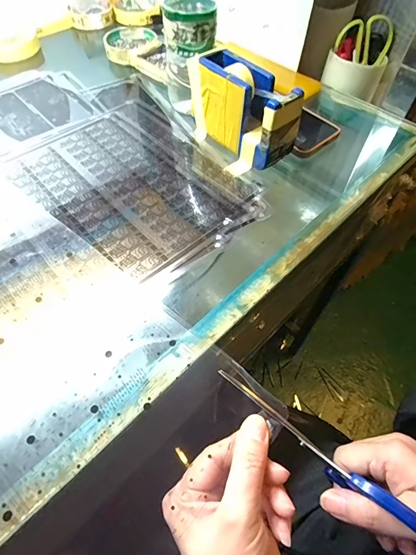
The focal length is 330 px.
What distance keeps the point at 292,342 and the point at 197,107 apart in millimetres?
858

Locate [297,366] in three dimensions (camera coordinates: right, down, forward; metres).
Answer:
(0.287, 0.285, 1.075)

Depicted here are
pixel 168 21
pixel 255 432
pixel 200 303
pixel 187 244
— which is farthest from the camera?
pixel 168 21

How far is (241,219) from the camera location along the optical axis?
1.118ft

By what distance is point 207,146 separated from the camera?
1.354 feet

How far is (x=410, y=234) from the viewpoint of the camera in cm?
115.8

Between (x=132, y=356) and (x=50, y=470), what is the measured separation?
8.9 cm

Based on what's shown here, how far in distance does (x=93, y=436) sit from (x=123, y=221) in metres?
0.198

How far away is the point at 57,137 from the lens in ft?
1.374

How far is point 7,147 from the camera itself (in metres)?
0.405

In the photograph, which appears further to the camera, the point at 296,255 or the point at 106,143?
the point at 106,143

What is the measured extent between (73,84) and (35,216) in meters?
0.276

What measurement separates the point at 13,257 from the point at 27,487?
0.191 m

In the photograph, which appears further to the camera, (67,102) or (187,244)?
(67,102)

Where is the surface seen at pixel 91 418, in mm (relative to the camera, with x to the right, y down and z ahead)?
(-82, 100, 237)

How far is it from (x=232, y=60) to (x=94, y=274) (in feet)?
0.956

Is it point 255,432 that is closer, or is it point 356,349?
point 255,432

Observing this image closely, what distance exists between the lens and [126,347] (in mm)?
264

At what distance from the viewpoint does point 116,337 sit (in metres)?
0.268

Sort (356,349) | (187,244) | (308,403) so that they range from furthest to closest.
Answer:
(356,349) > (308,403) > (187,244)

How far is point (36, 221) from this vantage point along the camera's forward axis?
0.336 metres

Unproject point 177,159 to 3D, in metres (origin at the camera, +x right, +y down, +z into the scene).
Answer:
(-0.036, -0.140, 0.398)

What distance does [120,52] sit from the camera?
1.726 ft
